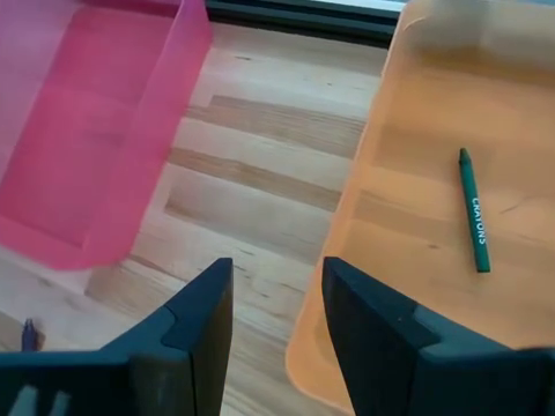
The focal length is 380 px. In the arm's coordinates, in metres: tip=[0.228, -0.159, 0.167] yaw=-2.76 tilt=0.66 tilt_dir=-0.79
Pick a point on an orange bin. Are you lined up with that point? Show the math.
Orange bin: pixel (517, 288)
Spot straight below the gripper: (330, 291)
Offset right in the picture ≈ 0.122 m
Offset up in the picture ≈ 0.002 m
Picture right, in the arm's axes = (cos(yaw), sin(yaw)) = (cos(-2.76), sin(-2.76)) = (-0.928, -0.372)
Picture up, in the arm's axes = (-sin(yaw), cos(yaw)) = (0.372, -0.928)
Move = offset right * picture right + offset up * picture up = 0.122 * (-0.928, -0.372) + 0.002 * (0.372, -0.928) = (-0.112, -0.047) m
Target = tip + move = (0.228, -0.159) + (-0.112, -0.047) = (0.116, -0.206) m
Distance to move = sqrt((-0.112)^2 + (-0.047)^2) = 0.121 m
Lined up (within 0.02 m)? 0.121 >= 0.02, so no
